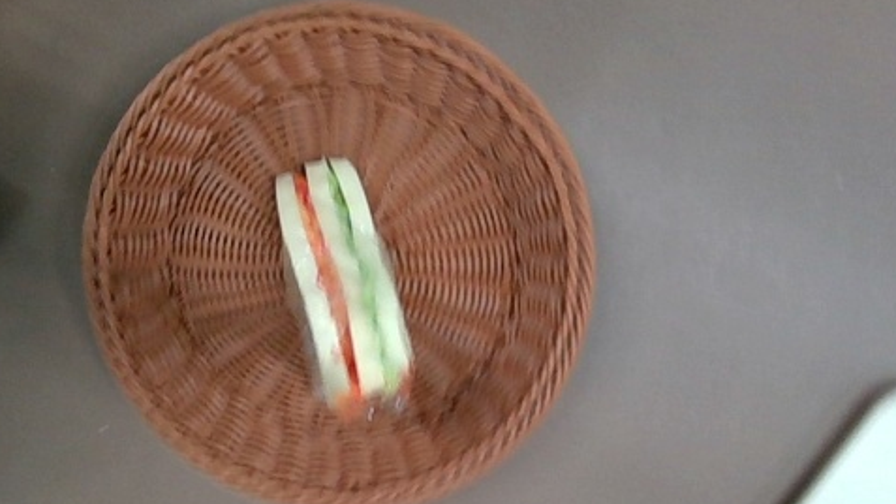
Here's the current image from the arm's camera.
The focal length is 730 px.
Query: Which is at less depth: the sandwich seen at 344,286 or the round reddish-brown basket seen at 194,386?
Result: sandwich
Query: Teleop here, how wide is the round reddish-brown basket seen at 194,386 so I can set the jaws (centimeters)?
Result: 28.7
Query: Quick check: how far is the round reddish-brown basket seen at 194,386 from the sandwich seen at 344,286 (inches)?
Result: 5.7
